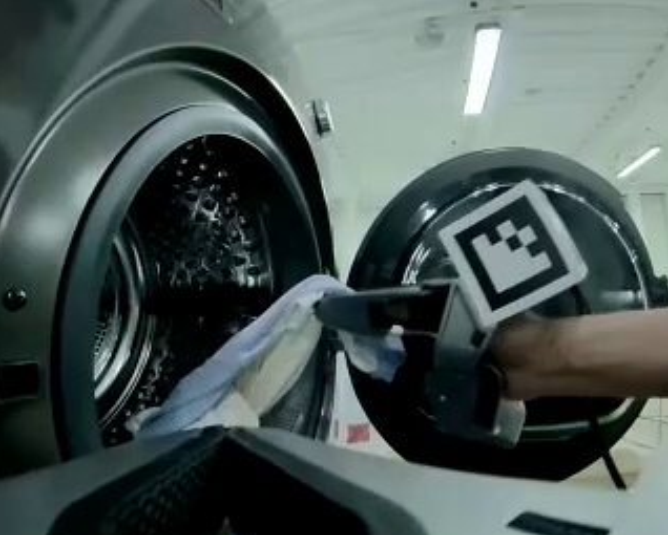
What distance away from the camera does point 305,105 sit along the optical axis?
0.418 metres

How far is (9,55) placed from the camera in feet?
0.197

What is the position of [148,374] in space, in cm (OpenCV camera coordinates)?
(-40.8, 25.2, 61.2)

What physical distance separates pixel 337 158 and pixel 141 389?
4678mm

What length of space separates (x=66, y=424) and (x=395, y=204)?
1.497ft

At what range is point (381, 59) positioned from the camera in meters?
2.789

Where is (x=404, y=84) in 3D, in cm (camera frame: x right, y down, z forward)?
(82.1, -186.6, 320.0)

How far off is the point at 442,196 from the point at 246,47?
31.2 centimetres

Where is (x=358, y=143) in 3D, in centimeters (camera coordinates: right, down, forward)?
(39.8, -173.7, 449.5)

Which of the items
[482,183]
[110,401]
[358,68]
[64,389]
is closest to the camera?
[64,389]

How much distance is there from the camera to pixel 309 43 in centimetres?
245.4

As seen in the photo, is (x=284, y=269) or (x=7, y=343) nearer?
(x=7, y=343)

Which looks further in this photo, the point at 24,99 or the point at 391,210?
the point at 391,210

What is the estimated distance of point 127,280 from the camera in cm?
59.2

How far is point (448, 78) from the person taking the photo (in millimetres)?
3133

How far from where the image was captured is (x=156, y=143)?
0.499ft

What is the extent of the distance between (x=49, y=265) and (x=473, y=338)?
0.744 ft

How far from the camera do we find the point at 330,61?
8.999ft

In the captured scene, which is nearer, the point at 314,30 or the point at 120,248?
the point at 120,248

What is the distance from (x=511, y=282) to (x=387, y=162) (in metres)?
5.333

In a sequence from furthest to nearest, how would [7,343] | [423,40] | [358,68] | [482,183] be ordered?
[358,68] > [423,40] > [482,183] > [7,343]

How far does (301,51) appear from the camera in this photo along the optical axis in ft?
8.327

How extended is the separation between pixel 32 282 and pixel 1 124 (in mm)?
60
